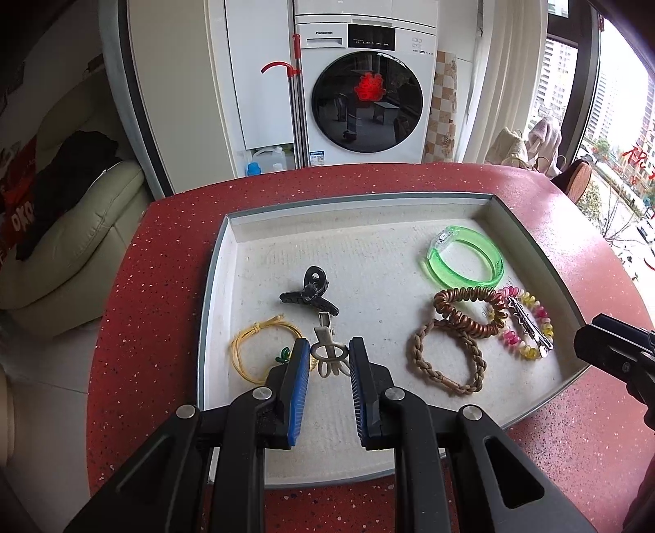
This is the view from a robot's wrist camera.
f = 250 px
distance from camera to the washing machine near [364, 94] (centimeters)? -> Roughly 85.2 cm
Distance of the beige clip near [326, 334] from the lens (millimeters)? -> Roughly 131 mm
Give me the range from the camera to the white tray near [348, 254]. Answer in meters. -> Roughly 0.223 m
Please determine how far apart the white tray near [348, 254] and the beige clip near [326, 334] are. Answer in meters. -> Roughly 0.107 m
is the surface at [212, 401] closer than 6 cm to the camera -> No
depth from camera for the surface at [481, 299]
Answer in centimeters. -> Roughly 17.1 cm
